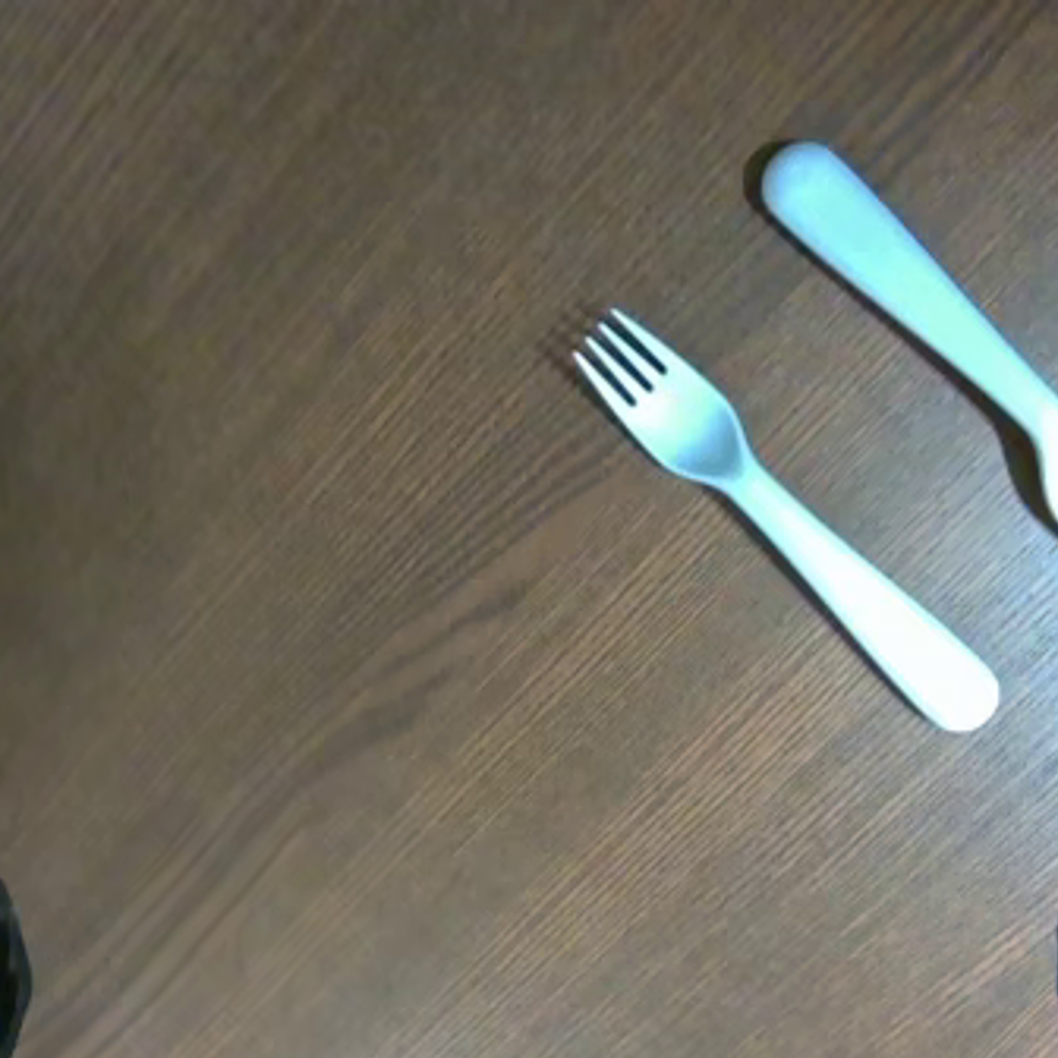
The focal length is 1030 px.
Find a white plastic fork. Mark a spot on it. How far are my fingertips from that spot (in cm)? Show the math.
Where the fingertips would meet: pixel (514, 938), depth ≈ 9.5 cm
White plastic fork: pixel (675, 414), depth ≈ 29.2 cm
Forward = object depth - fingertip depth = 29.2 - 9.5 = 19.7 cm
Right of the fingertips ≈ 4.5 cm
Down from the fingertips ≈ -7.7 cm
Total distance = sqrt(forward^2 + right^2 + down^2) = sqrt(19.7^2 + 4.5^2 + (-7.7)^2) = 21.6 cm
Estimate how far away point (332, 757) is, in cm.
32.2
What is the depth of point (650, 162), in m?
0.287
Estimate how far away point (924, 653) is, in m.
0.295
